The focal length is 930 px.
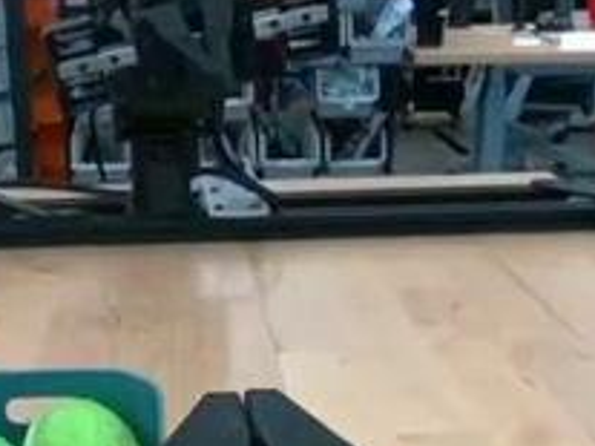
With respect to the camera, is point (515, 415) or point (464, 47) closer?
point (515, 415)

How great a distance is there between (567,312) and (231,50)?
26.9cm

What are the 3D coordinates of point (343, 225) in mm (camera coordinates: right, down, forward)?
(33, 3, 751)

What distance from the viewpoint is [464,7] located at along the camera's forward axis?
3.472m

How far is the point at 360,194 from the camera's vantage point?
80.0cm

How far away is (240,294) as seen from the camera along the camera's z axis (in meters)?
0.631

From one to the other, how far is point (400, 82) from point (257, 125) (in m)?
0.340

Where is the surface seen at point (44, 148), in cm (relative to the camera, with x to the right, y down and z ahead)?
(-66.5, -19.6, 236.7)

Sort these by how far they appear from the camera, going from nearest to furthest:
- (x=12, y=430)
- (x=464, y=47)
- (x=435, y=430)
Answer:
(x=12, y=430)
(x=435, y=430)
(x=464, y=47)

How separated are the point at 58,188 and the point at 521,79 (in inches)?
86.45

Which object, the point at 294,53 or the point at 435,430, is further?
the point at 294,53

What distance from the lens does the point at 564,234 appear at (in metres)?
0.772

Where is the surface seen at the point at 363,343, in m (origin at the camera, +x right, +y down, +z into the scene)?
(0.037, 0.072, 0.563)

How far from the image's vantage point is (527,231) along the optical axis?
0.771 m

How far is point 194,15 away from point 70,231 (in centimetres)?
22.7

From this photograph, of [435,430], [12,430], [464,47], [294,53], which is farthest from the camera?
[464,47]

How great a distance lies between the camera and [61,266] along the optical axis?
67.2cm

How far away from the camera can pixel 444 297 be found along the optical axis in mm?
636

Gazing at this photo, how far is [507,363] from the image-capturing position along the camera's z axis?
0.544 metres

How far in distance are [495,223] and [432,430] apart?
1.081ft

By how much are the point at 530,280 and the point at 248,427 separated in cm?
60.5

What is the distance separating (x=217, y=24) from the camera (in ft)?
1.821
